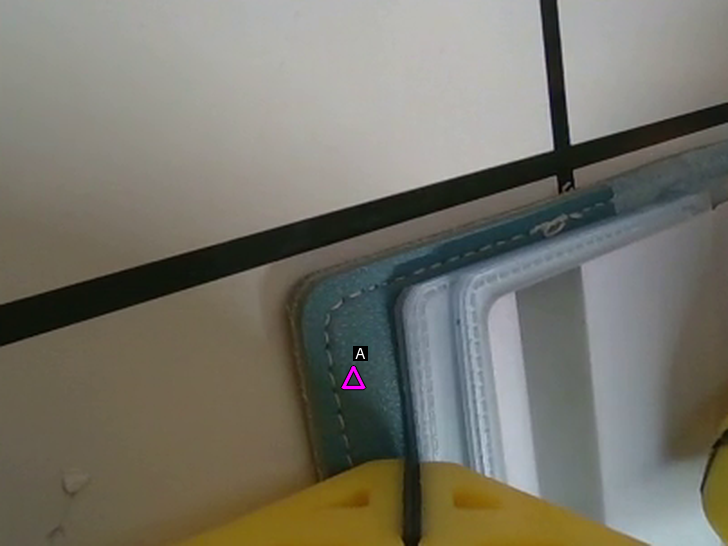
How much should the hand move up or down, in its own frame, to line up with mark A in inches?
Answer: 0.7in up.
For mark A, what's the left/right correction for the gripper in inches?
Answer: Close to 0.3in to the left.
